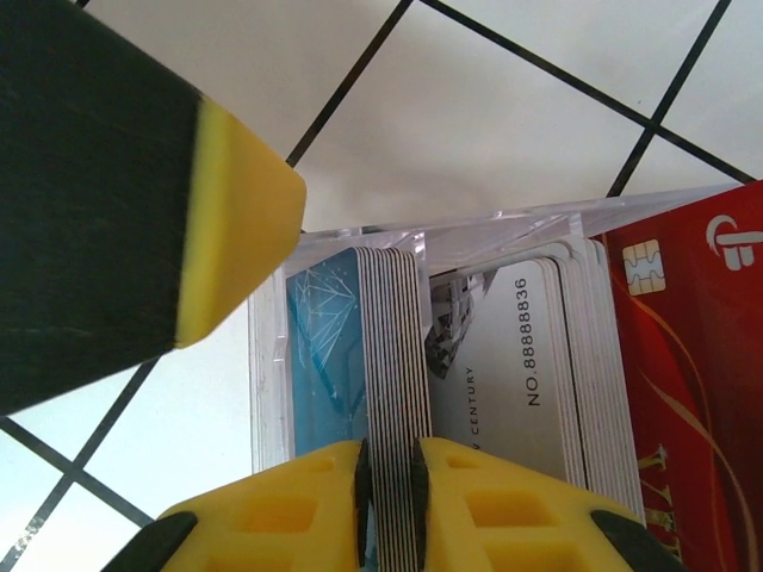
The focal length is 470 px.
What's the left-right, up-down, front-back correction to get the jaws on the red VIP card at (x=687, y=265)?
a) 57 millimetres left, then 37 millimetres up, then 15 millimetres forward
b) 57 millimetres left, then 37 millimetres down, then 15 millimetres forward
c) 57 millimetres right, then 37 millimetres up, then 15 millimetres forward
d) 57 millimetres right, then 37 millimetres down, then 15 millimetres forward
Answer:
c) 57 millimetres right, then 37 millimetres up, then 15 millimetres forward
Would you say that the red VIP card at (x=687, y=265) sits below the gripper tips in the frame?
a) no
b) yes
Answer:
a) no
